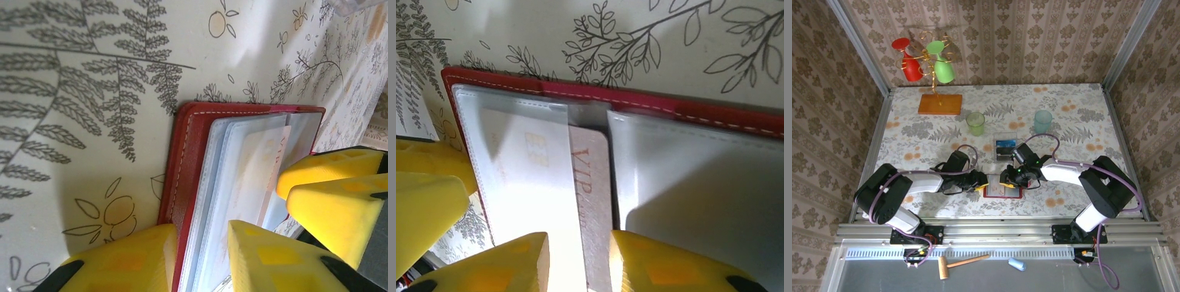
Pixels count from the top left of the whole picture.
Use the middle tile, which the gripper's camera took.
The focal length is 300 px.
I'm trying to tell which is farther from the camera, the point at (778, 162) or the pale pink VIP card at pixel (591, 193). the pale pink VIP card at pixel (591, 193)
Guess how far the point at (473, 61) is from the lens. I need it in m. approximately 0.113 meters
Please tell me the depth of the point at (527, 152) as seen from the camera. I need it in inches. approximately 4.4 inches
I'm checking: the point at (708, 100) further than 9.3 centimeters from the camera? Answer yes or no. no
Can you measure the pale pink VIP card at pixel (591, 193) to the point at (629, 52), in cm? approximately 5.0 centimeters
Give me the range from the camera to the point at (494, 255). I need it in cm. approximately 7.5 centimeters
